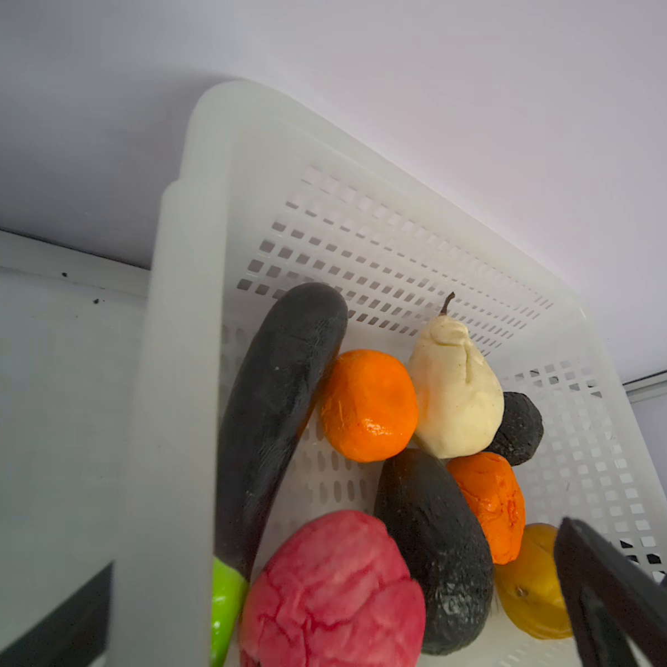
**Would the gripper fingertips overshoot the basket at x=287, y=207 given a forward move of 2.7 inches?
a. Yes
b. No**
b.

**From the basket at x=287, y=207, is the gripper toward the left or right edge of the image?
a. left
b. right**
b.

**would moving the pink ball left put more distance between it and the gripper?
a. Yes
b. No**
a.

